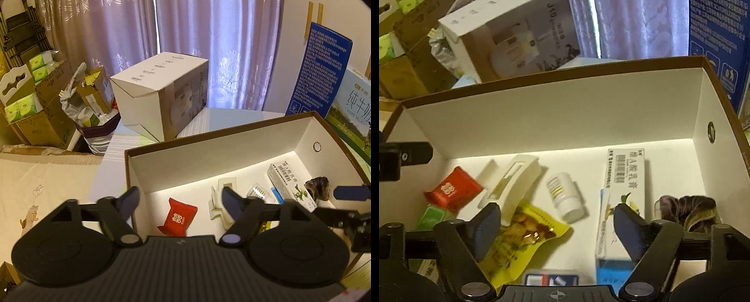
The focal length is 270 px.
Q: What's the length of the vector from the yellow snack bag at (520, 238) to the spot at (740, 192)? Tell me briefly.
A: It's about 8.0 in.
Q: Of the candy at (453, 190) and the yellow snack bag at (520, 238), which one is farther from the camera? Tell me briefly.
A: I think the candy.
Q: I'd like the distance from the camera to the spot at (633, 43). Tell me briefly.
A: It's about 51.0 in away.
